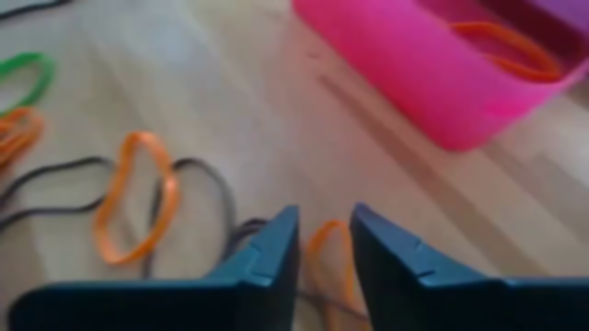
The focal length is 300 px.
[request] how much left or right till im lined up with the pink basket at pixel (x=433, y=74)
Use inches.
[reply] Right: 1.9 inches.
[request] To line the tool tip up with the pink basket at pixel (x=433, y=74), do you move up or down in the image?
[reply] Up.
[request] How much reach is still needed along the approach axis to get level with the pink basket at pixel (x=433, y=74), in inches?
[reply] About 1.8 inches.
